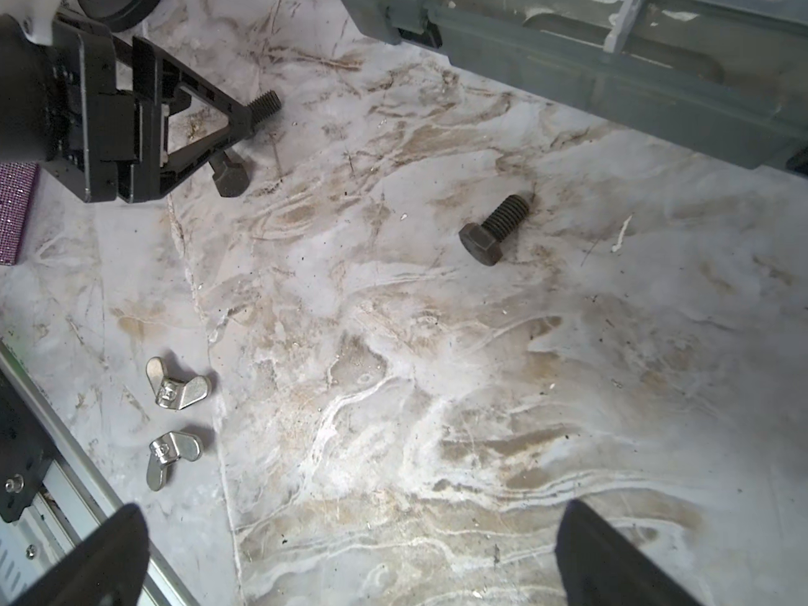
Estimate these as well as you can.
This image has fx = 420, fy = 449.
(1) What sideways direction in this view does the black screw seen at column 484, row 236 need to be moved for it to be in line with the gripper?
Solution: Left
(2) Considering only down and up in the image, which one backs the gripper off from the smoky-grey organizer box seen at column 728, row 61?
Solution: Down
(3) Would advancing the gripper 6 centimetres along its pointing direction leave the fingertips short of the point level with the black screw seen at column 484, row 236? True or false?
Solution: True
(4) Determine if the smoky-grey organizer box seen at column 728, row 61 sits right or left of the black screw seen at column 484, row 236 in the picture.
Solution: Right
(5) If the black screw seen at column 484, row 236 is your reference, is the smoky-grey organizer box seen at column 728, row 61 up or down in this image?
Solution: Up
